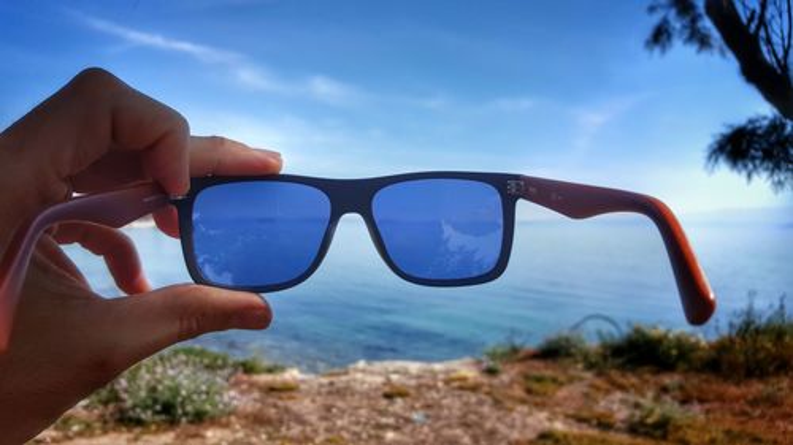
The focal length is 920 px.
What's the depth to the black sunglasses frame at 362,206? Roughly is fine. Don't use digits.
Thirty-eight centimetres.
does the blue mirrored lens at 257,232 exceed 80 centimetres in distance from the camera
No.
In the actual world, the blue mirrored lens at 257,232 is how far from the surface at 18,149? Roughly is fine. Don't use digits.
Ten centimetres.
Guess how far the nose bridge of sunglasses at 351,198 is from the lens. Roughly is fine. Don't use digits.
Thirty-eight centimetres.
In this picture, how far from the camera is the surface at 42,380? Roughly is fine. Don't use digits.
Twenty-nine centimetres.
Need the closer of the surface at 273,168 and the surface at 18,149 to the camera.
The surface at 18,149.
